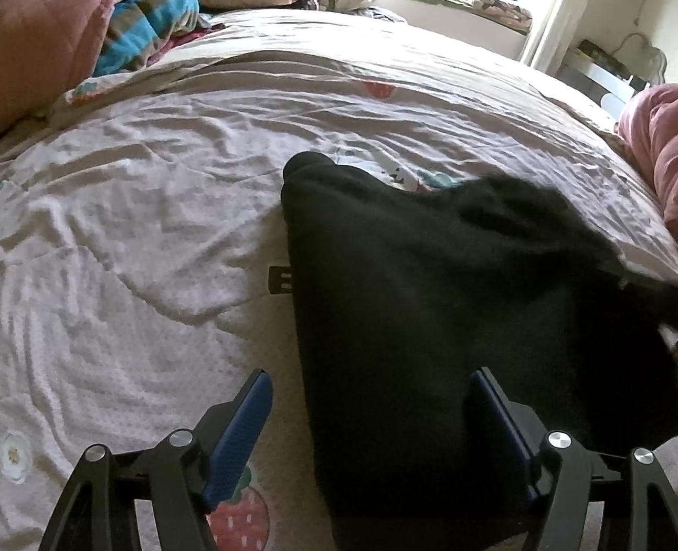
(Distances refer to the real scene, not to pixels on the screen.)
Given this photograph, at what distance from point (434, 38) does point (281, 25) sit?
0.61 meters

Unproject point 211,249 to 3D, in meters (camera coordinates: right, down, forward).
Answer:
(-0.090, -0.019, 0.214)

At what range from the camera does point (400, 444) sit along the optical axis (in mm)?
100

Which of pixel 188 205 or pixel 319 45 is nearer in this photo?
pixel 188 205

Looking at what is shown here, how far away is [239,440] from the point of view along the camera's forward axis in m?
0.08

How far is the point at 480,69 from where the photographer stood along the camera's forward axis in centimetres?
74.5

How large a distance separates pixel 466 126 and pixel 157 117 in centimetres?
40.5

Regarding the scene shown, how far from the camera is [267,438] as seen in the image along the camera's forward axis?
14.3 cm

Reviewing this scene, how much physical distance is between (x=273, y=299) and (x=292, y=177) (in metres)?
0.09

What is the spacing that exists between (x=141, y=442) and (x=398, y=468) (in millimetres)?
132

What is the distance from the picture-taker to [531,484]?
0.183 feet

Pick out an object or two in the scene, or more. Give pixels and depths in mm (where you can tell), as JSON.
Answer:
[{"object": "pink pillow", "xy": [18, 38]}, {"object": "strawberry-print bedsheet", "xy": [106, 233], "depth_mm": 212}, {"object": "blue striped cloth", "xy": [148, 44]}, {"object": "black garment", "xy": [421, 327]}]

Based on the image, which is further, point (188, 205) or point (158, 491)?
point (188, 205)

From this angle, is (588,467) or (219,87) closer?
(588,467)

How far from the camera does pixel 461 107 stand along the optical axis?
1.354ft

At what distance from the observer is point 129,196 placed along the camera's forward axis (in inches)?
9.27

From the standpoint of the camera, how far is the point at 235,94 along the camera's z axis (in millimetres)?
360

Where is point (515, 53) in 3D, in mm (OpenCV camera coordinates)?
(1414, -1919, 1950)
